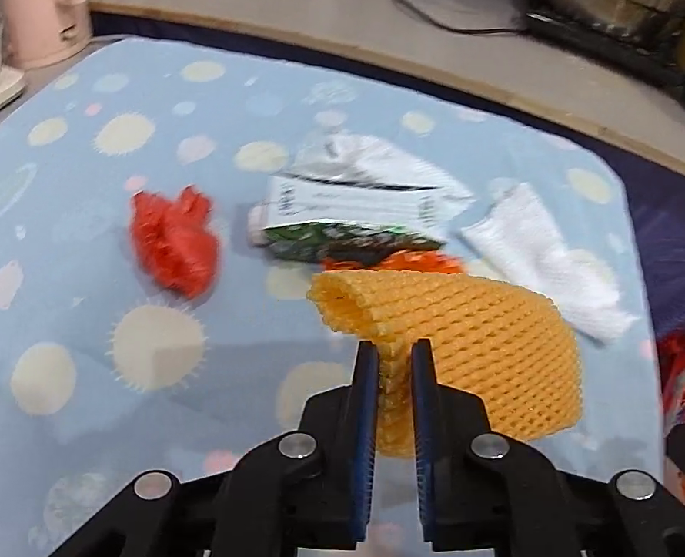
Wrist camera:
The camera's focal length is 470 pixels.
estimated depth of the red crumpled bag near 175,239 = 29.1 cm.
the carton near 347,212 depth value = 30.7 cm.
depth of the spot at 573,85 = 51.6 cm.
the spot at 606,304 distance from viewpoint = 31.8 cm.
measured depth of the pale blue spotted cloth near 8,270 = 29.8 cm.
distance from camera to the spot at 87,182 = 36.3 cm.
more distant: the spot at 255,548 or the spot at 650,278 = The spot at 650,278.
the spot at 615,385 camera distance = 29.5 cm.
